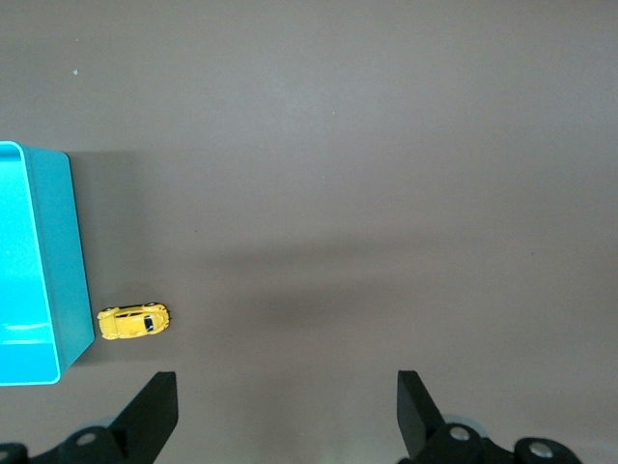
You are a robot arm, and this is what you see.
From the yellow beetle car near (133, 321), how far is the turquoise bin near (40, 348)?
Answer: About 0.167 m.
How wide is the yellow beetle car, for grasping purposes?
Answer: Around 0.048 m, I'd say.
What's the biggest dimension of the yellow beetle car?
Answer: Probably 0.107 m.
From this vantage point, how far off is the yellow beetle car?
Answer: I'd estimate 0.559 m.
